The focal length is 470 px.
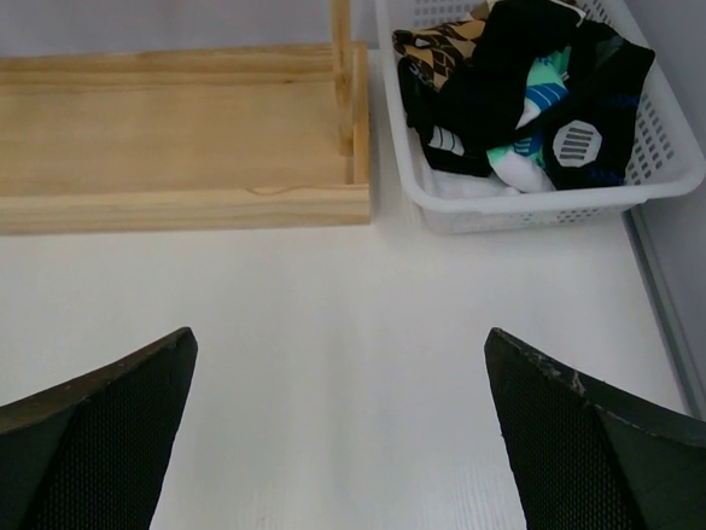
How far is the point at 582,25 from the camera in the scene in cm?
49.9

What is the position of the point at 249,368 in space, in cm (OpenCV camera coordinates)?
(-9.8, 9.8, 44.2)

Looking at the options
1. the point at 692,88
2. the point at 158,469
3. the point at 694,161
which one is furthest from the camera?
the point at 692,88

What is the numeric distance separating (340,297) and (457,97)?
231mm

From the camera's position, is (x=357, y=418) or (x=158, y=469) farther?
(x=357, y=418)

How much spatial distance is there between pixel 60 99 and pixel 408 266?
20.15 inches

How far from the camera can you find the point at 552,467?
0.101 metres

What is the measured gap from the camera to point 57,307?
1.576 ft

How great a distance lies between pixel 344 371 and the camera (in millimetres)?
438

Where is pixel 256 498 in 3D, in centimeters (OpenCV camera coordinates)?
(-8.1, 19.5, 38.9)

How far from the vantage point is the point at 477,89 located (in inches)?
18.54

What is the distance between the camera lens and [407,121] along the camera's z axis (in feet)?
1.584

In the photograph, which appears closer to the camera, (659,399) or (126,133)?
(659,399)

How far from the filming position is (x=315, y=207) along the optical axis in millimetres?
484

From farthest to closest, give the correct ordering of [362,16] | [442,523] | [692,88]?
1. [362,16]
2. [692,88]
3. [442,523]

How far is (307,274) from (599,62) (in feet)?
1.179

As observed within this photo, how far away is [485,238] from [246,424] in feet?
0.987

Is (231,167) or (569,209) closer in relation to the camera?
(569,209)

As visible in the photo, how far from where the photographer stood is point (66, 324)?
0.471 metres

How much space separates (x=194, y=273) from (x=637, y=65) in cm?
49.1

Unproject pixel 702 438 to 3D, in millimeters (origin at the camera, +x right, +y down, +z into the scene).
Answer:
(51, 25, 68)

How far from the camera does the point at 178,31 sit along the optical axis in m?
0.661

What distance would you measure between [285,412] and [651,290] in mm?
377
